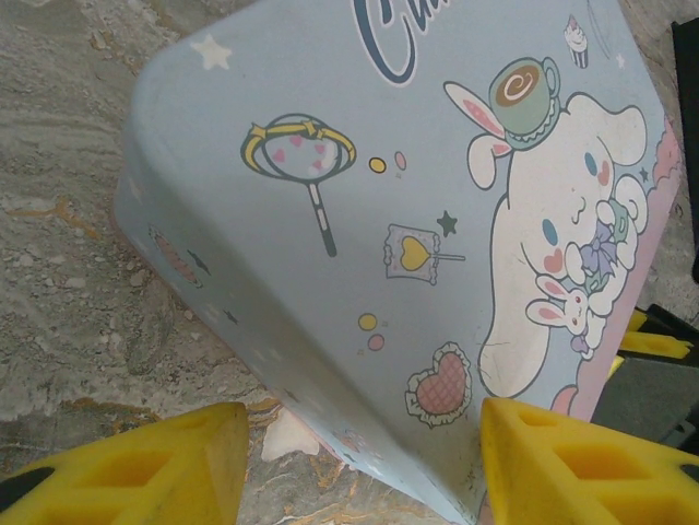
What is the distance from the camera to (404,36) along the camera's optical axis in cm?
9.3

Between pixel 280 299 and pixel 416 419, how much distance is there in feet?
0.121

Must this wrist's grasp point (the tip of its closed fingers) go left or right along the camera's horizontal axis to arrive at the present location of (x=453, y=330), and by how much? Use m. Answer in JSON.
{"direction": "right", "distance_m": 0.020}

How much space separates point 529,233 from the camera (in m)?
0.111

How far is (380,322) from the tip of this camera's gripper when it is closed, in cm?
2.6

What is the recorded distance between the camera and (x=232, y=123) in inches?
2.80

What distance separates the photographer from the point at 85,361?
11.7 cm

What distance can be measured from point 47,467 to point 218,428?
1.01 inches

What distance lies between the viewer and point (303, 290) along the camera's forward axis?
0.075 meters

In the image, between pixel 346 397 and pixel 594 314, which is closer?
pixel 346 397

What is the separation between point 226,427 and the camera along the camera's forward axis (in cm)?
8.1

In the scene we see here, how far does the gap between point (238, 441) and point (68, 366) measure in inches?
2.38

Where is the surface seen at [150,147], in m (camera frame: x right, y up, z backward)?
(-0.031, 0.018, -0.065)

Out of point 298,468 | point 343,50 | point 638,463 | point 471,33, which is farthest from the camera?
point 298,468

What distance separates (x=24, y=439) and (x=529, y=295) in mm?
134

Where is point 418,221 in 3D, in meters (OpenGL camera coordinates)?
(0.013, 0.009, -0.090)

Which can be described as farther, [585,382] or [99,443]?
[585,382]

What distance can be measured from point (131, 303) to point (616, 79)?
177 millimetres

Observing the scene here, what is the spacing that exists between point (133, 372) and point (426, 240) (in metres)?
0.093

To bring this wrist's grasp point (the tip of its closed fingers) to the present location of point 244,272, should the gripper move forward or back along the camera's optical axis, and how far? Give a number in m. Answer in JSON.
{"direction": "back", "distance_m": 0.020}

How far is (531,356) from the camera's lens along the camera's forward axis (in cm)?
10.6

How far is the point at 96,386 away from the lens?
118mm

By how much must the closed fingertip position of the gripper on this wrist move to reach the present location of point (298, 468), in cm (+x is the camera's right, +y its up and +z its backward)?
(-2.1, -3.6, -5.5)

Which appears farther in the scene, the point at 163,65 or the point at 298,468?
the point at 298,468

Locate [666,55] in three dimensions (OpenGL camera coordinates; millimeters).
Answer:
(281, 187, -382)

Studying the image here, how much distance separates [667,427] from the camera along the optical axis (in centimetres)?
15.2

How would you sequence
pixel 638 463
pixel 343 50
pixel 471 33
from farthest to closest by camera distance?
pixel 471 33, pixel 343 50, pixel 638 463
